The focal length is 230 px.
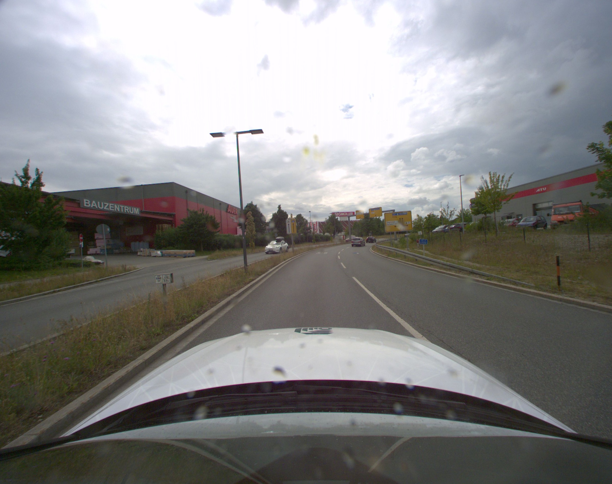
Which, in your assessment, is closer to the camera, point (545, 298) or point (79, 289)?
point (545, 298)

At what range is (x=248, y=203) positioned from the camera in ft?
153

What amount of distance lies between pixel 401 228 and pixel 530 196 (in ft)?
100

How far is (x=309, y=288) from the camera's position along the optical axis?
7.26 metres

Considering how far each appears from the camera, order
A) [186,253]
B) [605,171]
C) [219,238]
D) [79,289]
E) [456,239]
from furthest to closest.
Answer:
[219,238], [186,253], [456,239], [605,171], [79,289]

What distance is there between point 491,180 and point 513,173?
1.39 meters

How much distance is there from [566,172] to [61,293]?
169ft

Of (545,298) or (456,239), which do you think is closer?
(545,298)

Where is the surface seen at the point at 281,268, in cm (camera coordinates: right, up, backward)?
(-156, -148, -1241)

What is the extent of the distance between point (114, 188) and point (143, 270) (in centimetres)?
3414

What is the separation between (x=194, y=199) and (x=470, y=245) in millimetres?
44244

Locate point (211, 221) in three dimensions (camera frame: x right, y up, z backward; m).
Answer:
(-14.06, 2.63, -32.53)

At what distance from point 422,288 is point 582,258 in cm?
757

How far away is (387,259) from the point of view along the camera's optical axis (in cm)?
1723

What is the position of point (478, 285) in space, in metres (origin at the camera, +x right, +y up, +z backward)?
(5.39, -1.41, -7.35)

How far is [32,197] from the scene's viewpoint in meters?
14.3

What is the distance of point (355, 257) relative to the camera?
18.8 m

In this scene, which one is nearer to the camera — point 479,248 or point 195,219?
point 479,248

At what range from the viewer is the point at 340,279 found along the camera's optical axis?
8871mm

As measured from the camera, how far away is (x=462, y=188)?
1185 inches

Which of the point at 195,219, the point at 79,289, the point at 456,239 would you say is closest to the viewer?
the point at 79,289

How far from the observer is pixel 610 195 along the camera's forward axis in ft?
60.8

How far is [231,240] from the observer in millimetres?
39562
